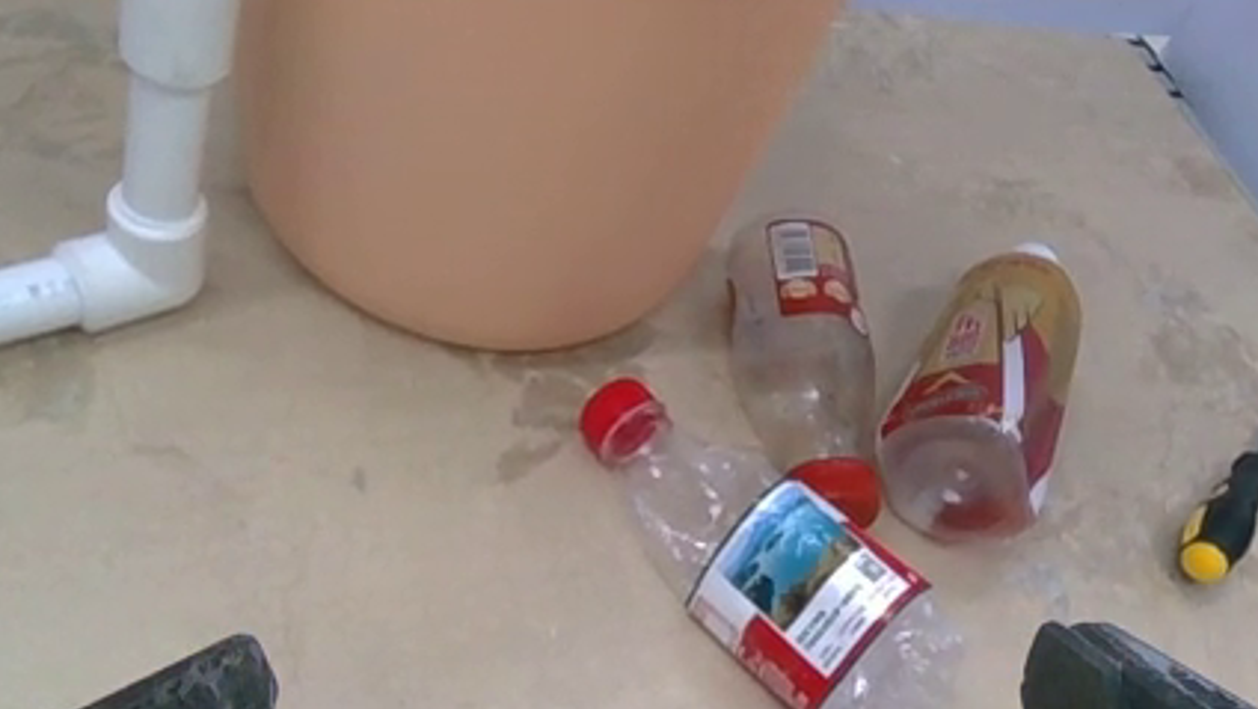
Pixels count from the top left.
Please state whether the bottle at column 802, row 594 is down or up from the red cap at column 838, row 476 in the image frame.
[A] down
[B] up
A

Is the bottle slimmer than 5 cm?
[A] Yes
[B] No
B

